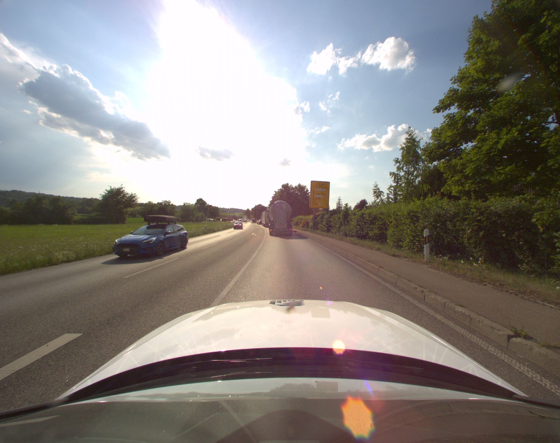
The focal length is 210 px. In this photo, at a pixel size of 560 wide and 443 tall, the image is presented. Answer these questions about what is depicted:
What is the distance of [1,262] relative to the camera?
669 cm

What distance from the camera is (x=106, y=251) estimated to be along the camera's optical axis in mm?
10458

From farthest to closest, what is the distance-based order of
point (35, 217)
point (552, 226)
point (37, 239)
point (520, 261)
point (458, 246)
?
point (35, 217) > point (37, 239) > point (458, 246) > point (520, 261) > point (552, 226)

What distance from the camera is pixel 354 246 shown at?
37.3 feet

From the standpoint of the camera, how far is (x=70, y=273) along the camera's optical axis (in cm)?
648

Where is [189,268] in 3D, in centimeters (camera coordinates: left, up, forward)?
(317, -160, 705)

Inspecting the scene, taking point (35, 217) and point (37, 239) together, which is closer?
point (37, 239)

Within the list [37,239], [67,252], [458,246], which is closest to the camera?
[458,246]

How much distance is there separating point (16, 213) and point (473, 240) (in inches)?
2188

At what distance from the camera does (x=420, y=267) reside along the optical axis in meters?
6.06

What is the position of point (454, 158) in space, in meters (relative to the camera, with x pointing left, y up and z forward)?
(-7.10, 2.52, 8.74)

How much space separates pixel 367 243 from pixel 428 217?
181 inches

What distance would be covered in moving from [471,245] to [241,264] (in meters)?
7.18

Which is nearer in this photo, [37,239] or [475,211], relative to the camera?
[475,211]

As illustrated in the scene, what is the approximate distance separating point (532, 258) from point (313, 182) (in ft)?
75.4

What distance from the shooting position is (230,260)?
27.7ft

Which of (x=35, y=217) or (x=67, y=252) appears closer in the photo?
(x=67, y=252)

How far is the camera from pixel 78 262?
838 centimetres

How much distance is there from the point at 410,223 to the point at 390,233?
6.36 feet

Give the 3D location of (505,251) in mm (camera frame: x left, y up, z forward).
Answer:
(-5768, -797, 5455)

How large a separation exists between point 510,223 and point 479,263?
50.5 inches

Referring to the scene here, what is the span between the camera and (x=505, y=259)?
5474mm

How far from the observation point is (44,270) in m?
7.02
